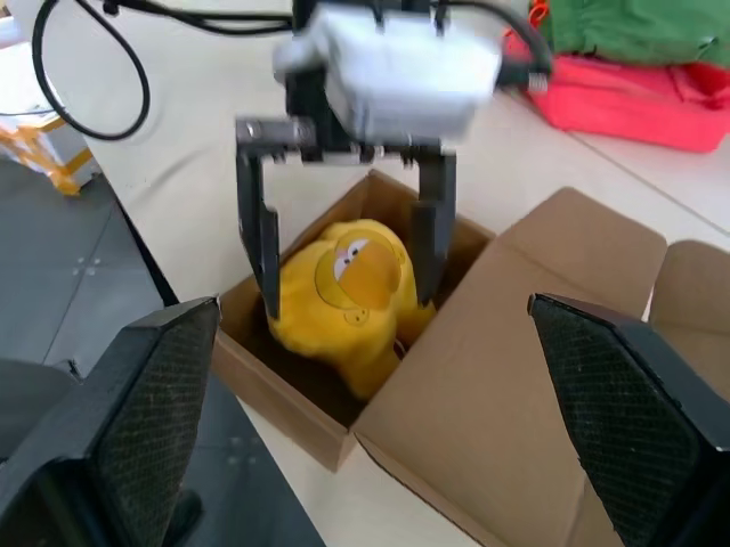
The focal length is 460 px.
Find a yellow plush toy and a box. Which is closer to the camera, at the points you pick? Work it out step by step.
Yellow plush toy: pixel (348, 302), depth: about 22.6 cm
Box: pixel (464, 427), depth: about 17.2 cm
Comparison: 17.2 < 22.6
Closer to the camera: box
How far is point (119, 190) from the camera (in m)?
0.357
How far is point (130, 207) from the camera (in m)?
0.346
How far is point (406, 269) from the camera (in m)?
0.245
